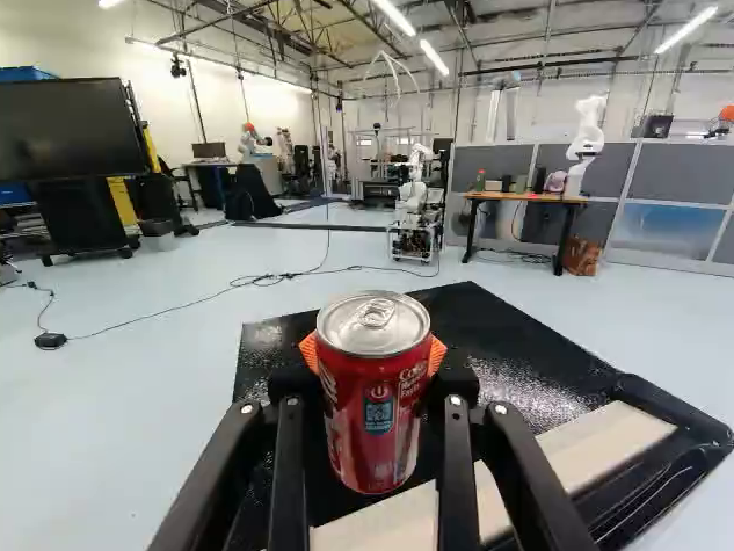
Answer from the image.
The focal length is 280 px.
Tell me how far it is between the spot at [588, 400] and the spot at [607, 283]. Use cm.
As the crow flies, the spot at [588, 400] to the spot at [607, 283] is 290.9 centimetres.
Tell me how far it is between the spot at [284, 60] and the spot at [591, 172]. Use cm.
As the crow flies, the spot at [284, 60] to the spot at [591, 172] is 722.2 centimetres.
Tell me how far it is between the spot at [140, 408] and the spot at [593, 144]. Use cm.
As the crow flies, the spot at [140, 408] to the spot at [593, 144] is 319.0 centimetres.
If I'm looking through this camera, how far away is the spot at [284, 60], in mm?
The spot at [284, 60] lies at roughly 6920 millimetres from the camera.
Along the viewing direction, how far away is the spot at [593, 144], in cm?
From where the picture was taken, the spot at [593, 144] is about 196.8 centimetres away.
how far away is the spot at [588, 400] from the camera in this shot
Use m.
The spot at [588, 400] is at a depth of 0.303 metres.
